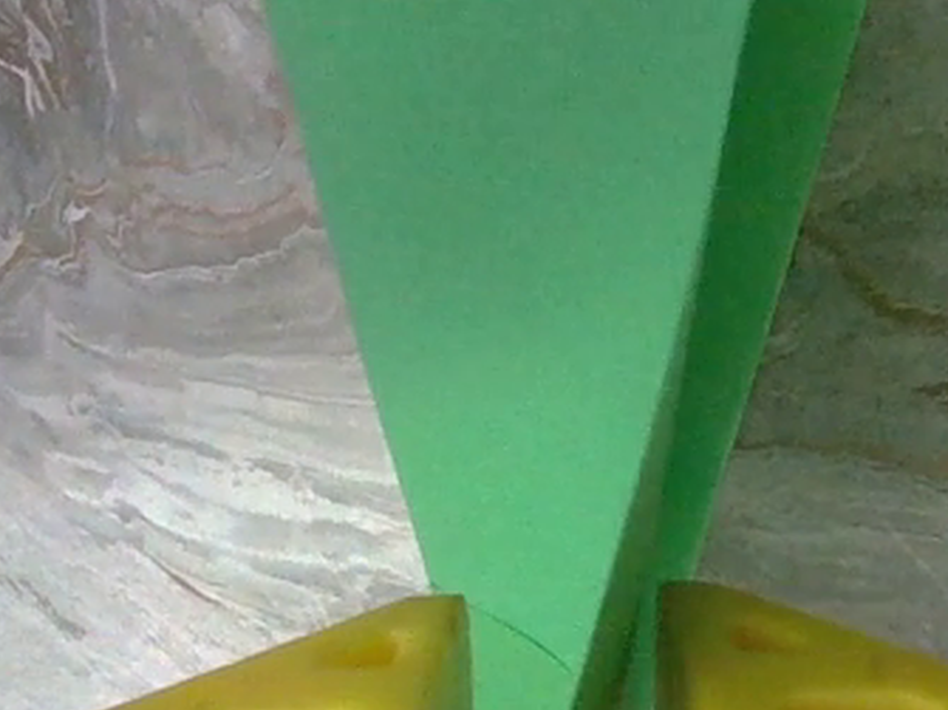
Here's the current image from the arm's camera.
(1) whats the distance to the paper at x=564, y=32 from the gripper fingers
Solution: roughly 56 millimeters
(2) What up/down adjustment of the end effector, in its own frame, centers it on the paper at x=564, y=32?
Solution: 43 millimeters up
